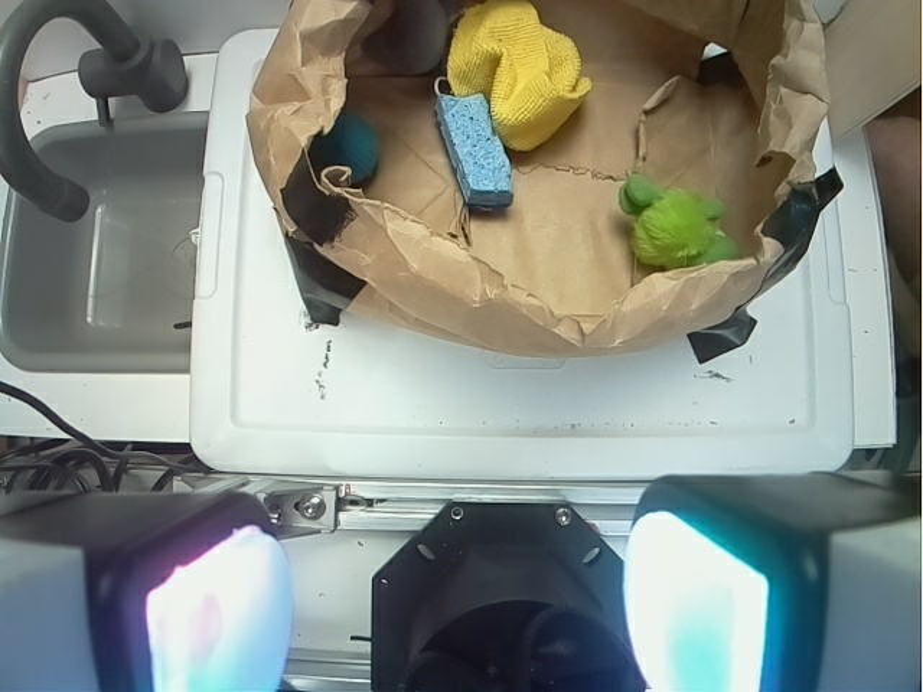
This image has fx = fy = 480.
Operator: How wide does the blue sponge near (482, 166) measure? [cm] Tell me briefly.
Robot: About 2.9 centimeters, judging by the image.
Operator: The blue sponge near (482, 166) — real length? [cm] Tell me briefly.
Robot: About 6.9 centimeters.
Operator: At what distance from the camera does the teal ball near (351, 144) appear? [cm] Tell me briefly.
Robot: About 26.6 centimeters.
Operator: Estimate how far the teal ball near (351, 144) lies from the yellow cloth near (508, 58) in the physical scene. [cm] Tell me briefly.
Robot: ~9.8 centimeters
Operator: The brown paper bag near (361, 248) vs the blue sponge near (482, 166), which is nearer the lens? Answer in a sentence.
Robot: The brown paper bag sits closer.
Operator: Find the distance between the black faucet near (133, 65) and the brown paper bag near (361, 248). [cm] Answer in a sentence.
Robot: My estimate is 24.9 centimeters.
